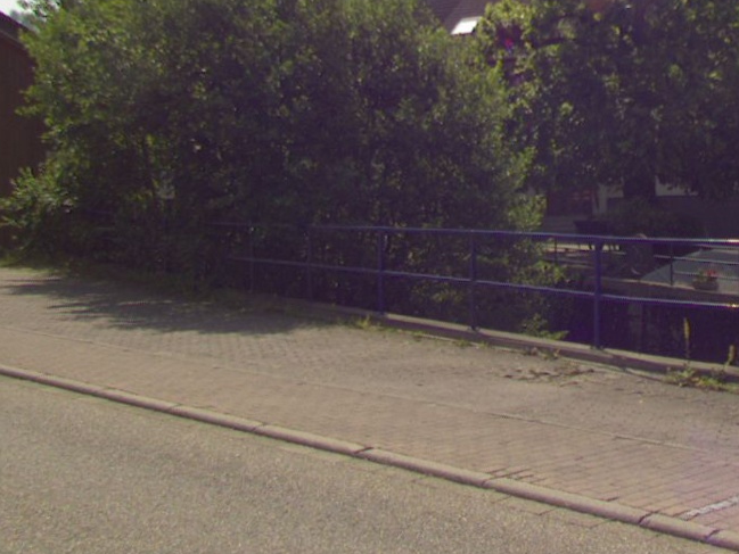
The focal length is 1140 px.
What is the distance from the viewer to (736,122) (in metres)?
29.1

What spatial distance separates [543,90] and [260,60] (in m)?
18.5

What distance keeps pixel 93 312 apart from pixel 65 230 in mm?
9564

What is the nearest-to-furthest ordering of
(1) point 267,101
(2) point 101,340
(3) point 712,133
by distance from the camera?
(2) point 101,340, (1) point 267,101, (3) point 712,133

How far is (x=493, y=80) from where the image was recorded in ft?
57.2

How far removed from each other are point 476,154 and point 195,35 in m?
4.37

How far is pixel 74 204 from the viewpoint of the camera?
84.1 feet

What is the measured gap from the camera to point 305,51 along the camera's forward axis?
16331mm

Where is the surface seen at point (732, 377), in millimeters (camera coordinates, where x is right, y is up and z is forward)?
(7146, -1936, 21862)

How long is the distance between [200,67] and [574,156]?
19582 millimetres

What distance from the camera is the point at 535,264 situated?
18.1 metres

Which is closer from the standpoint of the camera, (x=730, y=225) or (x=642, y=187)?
(x=642, y=187)

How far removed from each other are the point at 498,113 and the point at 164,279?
645cm

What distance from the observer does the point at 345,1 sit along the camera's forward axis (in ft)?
58.6

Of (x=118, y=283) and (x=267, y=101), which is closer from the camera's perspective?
(x=267, y=101)

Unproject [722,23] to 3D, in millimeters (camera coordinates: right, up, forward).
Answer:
(9779, 6782, 30055)

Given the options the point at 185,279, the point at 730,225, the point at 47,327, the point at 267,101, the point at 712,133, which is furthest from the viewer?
the point at 730,225

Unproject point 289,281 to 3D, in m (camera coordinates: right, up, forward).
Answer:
(-1.14, -0.04, 17.36)

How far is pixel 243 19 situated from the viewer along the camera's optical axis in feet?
53.1

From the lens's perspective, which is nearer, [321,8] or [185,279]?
[321,8]

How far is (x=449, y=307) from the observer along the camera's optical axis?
18.3 meters

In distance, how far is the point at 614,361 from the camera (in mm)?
25063

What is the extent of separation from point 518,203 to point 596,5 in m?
13.8
